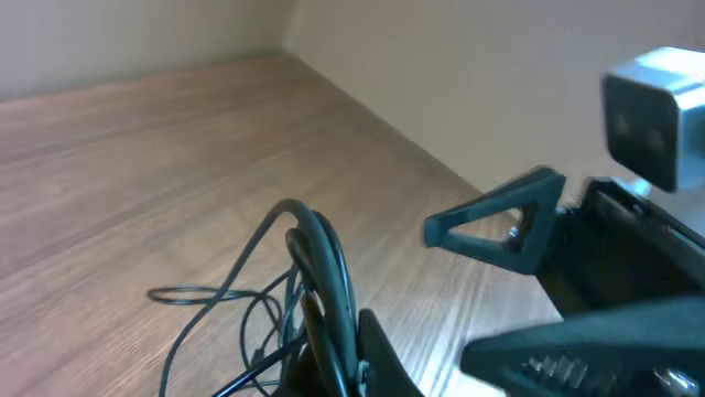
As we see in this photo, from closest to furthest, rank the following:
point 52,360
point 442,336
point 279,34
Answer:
point 52,360
point 442,336
point 279,34

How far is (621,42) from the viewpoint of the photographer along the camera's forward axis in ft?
1.89

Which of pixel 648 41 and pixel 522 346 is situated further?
pixel 648 41

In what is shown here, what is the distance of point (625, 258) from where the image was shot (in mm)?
157

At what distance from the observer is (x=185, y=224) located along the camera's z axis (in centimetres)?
43.2

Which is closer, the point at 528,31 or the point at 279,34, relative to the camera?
the point at 528,31

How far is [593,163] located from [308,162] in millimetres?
533

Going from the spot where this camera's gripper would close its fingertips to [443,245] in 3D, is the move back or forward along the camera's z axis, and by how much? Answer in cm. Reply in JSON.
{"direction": "forward", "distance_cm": 10.8}

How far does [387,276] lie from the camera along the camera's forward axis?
1.678 feet

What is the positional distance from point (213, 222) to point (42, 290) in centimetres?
17.6

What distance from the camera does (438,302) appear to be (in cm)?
51.9

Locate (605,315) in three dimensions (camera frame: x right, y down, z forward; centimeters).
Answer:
(8.4, 3.9, 11.8)

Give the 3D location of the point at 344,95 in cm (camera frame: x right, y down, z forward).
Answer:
(-2.1, -24.7, 84.7)

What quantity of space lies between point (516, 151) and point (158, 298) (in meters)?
0.68

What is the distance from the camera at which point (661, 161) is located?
14.0cm

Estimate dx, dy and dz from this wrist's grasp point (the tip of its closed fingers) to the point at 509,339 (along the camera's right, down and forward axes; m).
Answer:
(0.056, 0.016, 0.030)

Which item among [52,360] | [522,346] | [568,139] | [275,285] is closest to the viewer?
[522,346]

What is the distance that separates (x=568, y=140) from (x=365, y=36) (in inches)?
18.45

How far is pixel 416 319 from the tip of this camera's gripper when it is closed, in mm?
418

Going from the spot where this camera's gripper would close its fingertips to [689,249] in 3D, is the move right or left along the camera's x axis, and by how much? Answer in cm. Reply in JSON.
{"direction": "right", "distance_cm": 12.8}

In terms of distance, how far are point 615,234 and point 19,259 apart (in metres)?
0.47

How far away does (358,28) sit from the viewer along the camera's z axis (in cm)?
78.2

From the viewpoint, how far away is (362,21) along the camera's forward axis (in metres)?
0.77

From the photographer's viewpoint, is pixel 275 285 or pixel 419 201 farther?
pixel 419 201

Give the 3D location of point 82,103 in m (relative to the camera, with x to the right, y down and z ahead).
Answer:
(-0.378, -0.134, 0.493)

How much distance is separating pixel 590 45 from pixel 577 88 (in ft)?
0.23

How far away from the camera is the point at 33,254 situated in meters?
0.34
